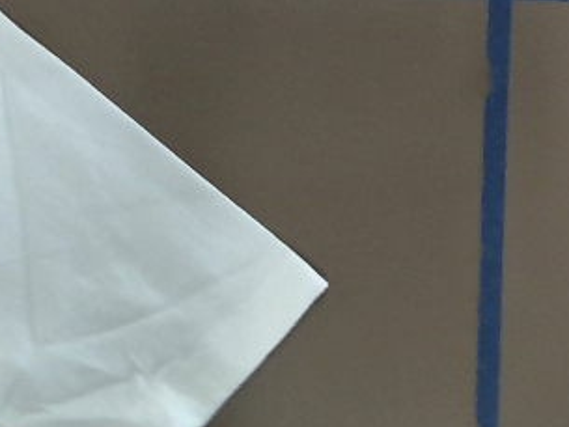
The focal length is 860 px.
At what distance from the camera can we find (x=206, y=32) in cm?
35.6

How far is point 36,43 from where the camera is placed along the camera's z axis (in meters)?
0.359

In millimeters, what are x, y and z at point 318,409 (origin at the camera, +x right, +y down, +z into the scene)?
(14, 80, 354)

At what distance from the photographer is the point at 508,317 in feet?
1.154

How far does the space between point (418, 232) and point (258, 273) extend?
0.068 metres

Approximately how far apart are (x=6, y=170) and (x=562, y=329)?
0.236 meters

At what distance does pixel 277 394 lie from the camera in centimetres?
35.5

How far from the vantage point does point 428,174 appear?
35.3 cm

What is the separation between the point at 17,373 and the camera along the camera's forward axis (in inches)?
14.09

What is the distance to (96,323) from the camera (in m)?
0.358

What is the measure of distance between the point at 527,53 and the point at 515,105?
0.022m

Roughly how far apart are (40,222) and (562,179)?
21.5 cm

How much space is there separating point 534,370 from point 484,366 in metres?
0.021

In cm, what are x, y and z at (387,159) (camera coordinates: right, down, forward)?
(4.2, -2.2, 35.4)

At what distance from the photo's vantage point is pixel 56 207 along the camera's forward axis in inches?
14.12

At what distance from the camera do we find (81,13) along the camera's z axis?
0.358 metres

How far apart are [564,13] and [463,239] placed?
10.3cm

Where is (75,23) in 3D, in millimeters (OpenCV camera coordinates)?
(-84, -77, 358)
